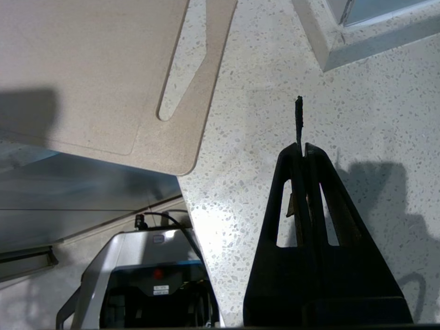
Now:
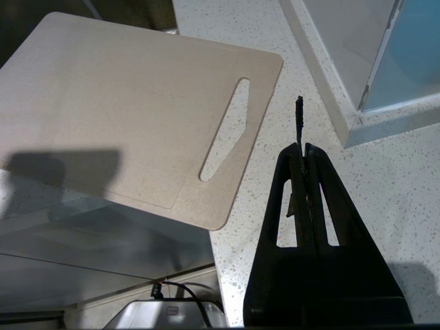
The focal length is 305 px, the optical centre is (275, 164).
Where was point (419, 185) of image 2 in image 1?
[406, 111]
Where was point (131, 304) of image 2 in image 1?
[117, 237]
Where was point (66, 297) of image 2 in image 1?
[50, 235]
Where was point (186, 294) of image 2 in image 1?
[170, 221]
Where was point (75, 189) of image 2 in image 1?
[10, 140]
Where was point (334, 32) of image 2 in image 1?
out of view
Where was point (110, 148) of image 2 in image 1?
[41, 86]
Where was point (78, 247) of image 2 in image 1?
[42, 193]
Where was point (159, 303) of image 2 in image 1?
[144, 234]
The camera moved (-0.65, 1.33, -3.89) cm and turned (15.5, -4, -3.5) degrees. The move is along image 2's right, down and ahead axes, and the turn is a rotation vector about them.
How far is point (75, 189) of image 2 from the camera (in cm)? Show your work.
Match in image 1: (10, 140)
Lens distortion: small
Corrected for the turn = (10, 140) rotated by (-15.5, 4, 3.5) degrees = (43, 207)
Disparity in x = 43 - 75 = -32 px
Pixels from centre = 43 - 275 = -232 px
Depth = (focal length · move right - pixels from centre · move ahead) / disparity = (305 · (-0.65) - (-232) · (-3.89)) / (-32) = (-198.25 - 902.48) / (-32) = -1100.73 / (-32) = 34.4 cm
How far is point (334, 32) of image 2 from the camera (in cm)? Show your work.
Match in image 1: out of view, so can't triangulate
Depth ≈ 30.4 cm
